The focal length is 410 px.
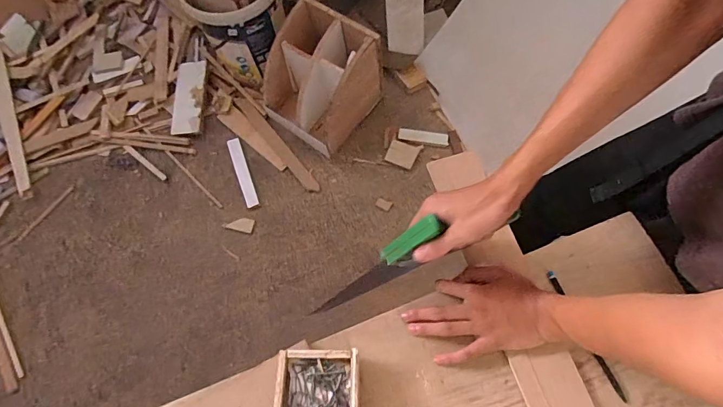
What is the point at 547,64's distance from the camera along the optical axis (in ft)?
4.911

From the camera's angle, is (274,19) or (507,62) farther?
(507,62)

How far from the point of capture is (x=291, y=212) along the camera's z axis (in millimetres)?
1386

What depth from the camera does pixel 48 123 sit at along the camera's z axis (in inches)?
57.49

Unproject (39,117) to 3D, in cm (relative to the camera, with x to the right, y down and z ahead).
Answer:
(-114.8, -30.6, 146.5)

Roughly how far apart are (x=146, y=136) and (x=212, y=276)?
0.560 meters

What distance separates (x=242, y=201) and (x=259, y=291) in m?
0.314

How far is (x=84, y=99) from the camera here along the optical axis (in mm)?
1484

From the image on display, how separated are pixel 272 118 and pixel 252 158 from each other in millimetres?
162

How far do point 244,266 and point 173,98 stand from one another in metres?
0.673

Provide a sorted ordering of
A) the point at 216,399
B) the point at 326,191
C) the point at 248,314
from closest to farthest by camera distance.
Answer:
the point at 216,399, the point at 248,314, the point at 326,191

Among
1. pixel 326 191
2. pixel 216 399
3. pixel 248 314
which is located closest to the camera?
pixel 216 399

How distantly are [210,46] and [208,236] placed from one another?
64.6 cm

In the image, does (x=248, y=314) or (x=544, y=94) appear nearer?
(x=248, y=314)

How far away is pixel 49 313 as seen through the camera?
1.289m

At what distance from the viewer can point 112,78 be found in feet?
4.923

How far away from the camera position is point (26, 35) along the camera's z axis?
1509 mm

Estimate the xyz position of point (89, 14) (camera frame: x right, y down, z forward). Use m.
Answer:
(-1.044, -0.726, 1.576)

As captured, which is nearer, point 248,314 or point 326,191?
point 248,314

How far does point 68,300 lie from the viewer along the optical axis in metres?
1.304

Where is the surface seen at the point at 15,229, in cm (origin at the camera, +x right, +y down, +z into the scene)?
(-114.8, 8.7, 136.2)

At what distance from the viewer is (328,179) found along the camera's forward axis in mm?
1424

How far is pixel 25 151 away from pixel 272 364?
143.6 cm
